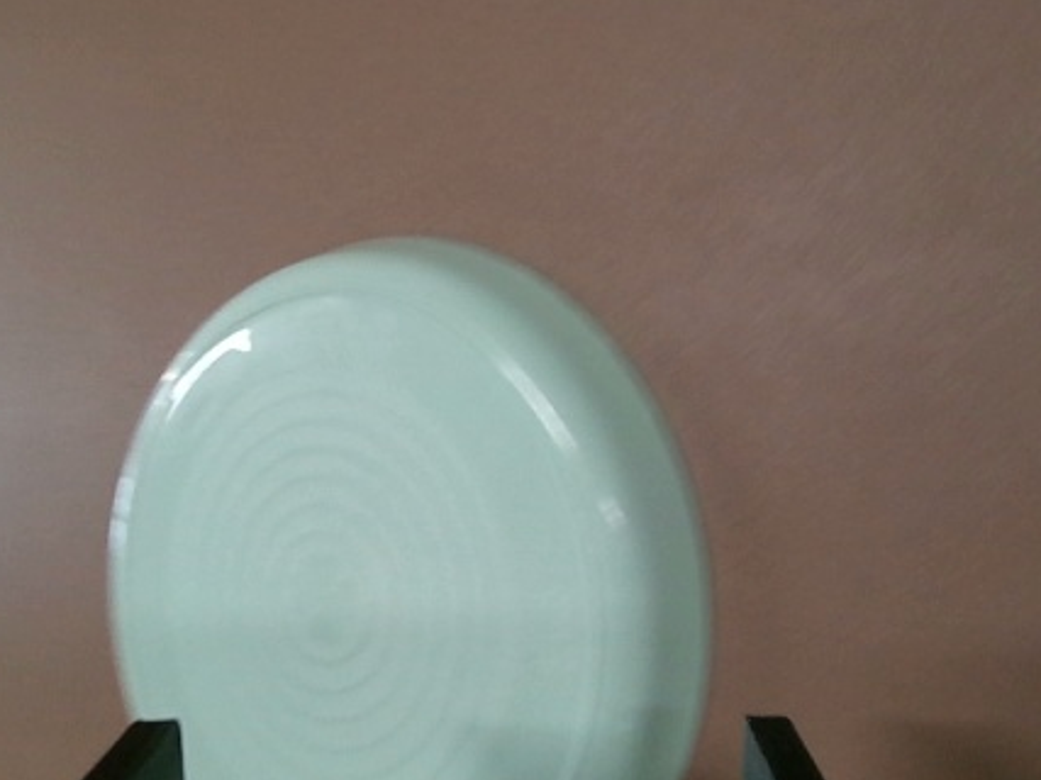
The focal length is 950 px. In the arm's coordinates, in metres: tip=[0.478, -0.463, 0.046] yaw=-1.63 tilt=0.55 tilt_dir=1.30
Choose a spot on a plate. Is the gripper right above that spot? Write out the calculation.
Plate: at (408, 576)
Where the gripper would land: (562, 683)
Offset right in the image ≈ -0.041 m
Offset up in the image ≈ 0.019 m
Image right, in the arm's axes = (cos(yaw), sin(yaw)) = (cos(-1.63), sin(-1.63)) = (-0.059, -0.998)
Image up, in the arm's axes = (-sin(yaw), cos(yaw)) = (0.998, -0.059)
Move = offset right × image right + offset up × image up = -0.041 × (-0.059, -0.998) + 0.019 × (0.998, -0.059) = (0.021, 0.040) m
Target = tip + move = (0.478, -0.463) + (0.021, 0.040) = (0.499, -0.423) m
Distance to move = √(0.021² + 0.040²) = 0.045 m
Lined up (within 0.02 m)? 0.045 ≥ 0.02, so no
